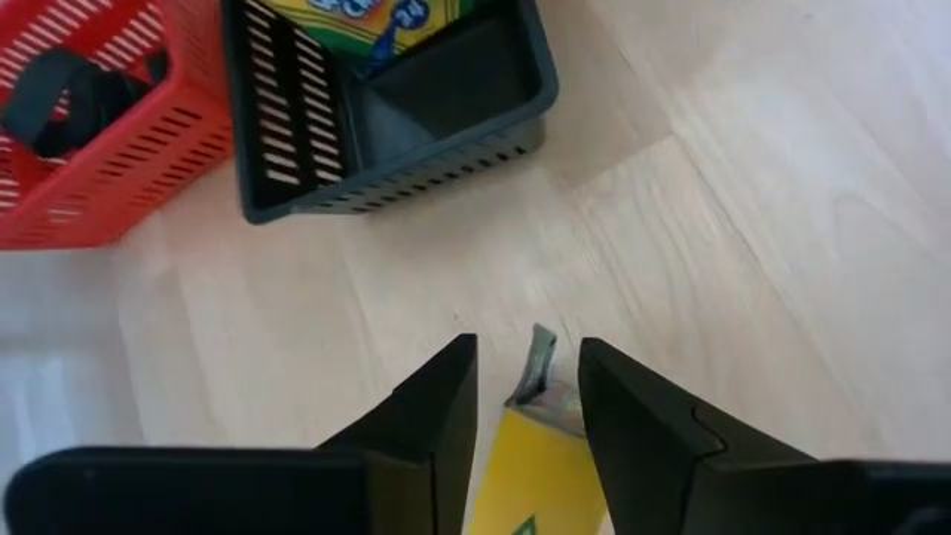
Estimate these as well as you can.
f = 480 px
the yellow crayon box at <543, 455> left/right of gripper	Right
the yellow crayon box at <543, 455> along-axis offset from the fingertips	4.4 cm
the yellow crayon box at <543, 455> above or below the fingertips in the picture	Below
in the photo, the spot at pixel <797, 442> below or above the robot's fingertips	Below
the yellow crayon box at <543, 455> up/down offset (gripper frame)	Down by 6.6 cm
